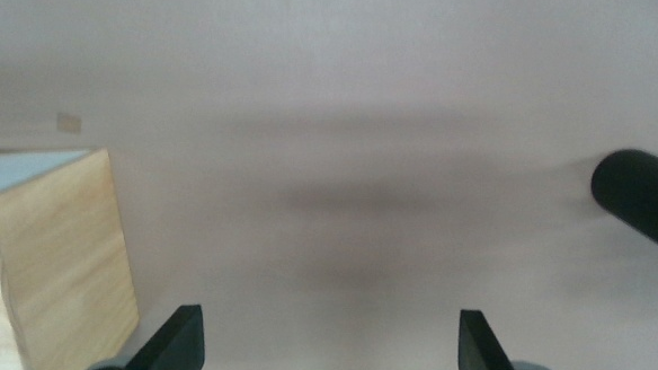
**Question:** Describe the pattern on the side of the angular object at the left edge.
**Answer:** Light wood grain

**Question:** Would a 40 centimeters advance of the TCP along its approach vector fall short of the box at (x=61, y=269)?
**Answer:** Nope

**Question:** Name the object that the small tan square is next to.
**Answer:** The wooden box-like object

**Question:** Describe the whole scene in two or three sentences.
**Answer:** A mostly bare, pale grayish surface fills the view, with soft shadows across its middle. A box-like wooden object is partly visible at the left, near a small tan square, and a black rounded cylinder enters from the right. Two dark gripper fingers show at the bottom edge.

